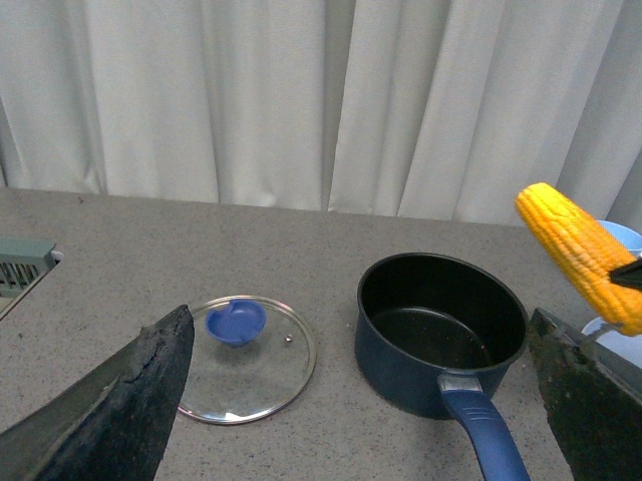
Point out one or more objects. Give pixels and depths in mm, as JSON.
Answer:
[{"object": "pot", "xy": [442, 330], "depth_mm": 480}]

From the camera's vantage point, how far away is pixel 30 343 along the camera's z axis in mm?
438

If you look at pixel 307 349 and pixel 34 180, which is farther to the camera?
pixel 34 180

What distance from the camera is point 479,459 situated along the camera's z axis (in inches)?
10.49

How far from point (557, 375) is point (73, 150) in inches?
31.29

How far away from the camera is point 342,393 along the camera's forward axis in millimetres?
407

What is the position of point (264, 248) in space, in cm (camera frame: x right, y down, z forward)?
(-8.7, 0.1, 61.8)

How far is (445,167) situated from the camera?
2.162 feet

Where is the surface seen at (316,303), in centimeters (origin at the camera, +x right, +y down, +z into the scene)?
(-0.5, 7.2, 52.0)

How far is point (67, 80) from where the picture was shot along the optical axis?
0.629m

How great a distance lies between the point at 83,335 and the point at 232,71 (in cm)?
41.9

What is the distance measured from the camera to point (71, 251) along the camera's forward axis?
584mm

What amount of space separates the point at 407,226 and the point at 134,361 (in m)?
0.654

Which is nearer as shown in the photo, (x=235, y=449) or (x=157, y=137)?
(x=235, y=449)

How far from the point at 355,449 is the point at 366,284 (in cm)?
16.4

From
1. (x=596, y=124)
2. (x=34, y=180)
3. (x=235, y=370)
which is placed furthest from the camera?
(x=34, y=180)

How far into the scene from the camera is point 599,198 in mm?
700

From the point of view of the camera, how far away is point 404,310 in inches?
19.76
